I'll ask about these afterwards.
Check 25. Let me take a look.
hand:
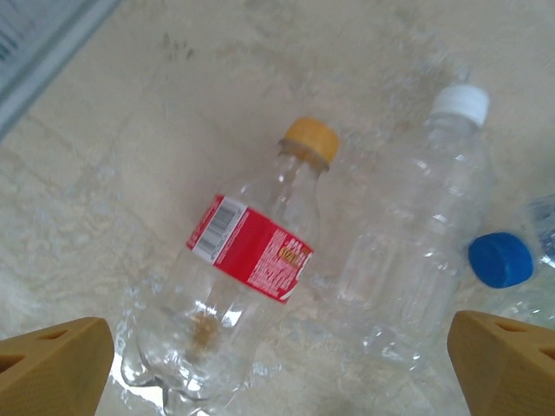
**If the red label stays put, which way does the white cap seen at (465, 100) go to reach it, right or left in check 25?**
Left.

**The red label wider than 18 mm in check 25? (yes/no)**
Yes.

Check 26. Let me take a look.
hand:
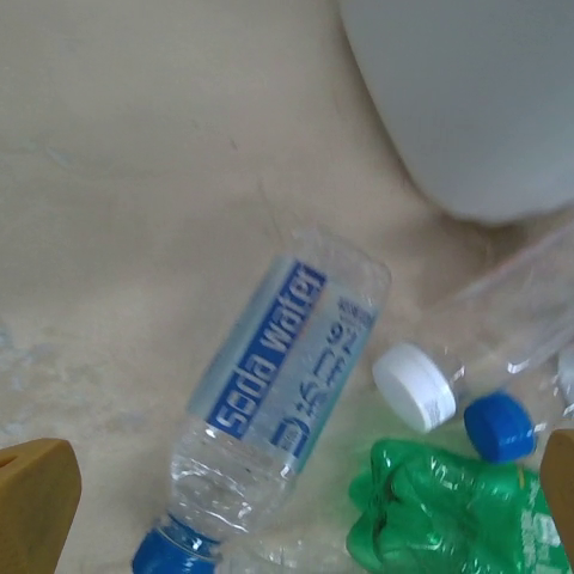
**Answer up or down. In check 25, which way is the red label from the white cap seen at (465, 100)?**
Down.

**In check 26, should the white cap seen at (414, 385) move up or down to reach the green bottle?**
Down.

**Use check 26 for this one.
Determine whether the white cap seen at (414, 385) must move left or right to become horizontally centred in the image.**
Left.

